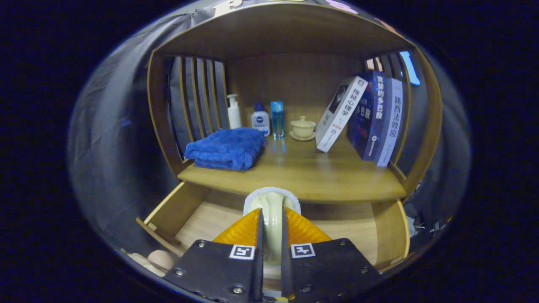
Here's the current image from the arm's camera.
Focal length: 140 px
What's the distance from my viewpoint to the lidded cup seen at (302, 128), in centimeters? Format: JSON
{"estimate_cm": 39.2}

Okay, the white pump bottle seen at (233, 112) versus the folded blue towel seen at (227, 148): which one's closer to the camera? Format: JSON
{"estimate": "folded blue towel"}

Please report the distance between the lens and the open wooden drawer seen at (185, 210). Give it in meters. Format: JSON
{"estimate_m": 0.283}

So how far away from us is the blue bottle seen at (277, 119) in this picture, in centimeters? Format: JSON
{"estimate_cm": 41.7}

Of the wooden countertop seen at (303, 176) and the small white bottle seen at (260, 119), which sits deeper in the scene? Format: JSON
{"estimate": "small white bottle"}

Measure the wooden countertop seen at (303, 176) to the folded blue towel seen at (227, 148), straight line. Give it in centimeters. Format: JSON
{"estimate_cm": 17.0}

